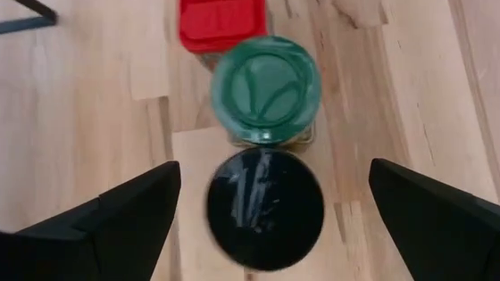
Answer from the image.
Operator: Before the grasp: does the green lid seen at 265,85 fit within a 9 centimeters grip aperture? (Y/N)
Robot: Y.
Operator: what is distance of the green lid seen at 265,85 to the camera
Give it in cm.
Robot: 11.5
